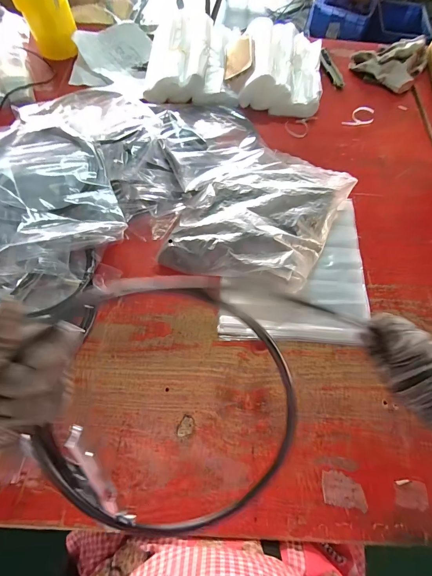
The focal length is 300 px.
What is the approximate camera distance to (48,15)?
2.289ft

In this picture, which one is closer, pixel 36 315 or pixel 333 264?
pixel 36 315

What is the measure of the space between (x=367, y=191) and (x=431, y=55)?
52.1cm

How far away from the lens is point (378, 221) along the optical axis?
2.060 feet

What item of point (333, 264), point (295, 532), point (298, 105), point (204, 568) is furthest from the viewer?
point (298, 105)

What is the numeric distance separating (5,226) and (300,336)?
50.7 centimetres

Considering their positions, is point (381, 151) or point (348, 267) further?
point (381, 151)

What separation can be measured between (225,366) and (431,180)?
62.4cm

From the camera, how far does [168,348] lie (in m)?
0.505

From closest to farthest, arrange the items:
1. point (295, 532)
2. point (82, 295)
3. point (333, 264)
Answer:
point (295, 532) → point (82, 295) → point (333, 264)

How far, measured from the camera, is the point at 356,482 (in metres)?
0.424

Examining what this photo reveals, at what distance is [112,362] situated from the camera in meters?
0.488

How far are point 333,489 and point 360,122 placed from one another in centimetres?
78.8

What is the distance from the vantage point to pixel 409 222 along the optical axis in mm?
625

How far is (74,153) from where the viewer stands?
54.8 centimetres

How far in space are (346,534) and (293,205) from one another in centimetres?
51.1

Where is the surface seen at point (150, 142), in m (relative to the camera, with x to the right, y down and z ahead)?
(-0.137, -0.307, 0.627)

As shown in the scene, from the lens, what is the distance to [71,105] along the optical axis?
671 mm

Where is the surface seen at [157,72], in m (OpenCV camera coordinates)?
(-0.144, -0.526, 0.726)

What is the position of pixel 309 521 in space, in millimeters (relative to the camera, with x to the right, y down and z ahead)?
(127, 319, 407)

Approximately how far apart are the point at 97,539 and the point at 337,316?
510 mm

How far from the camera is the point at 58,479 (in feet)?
0.832
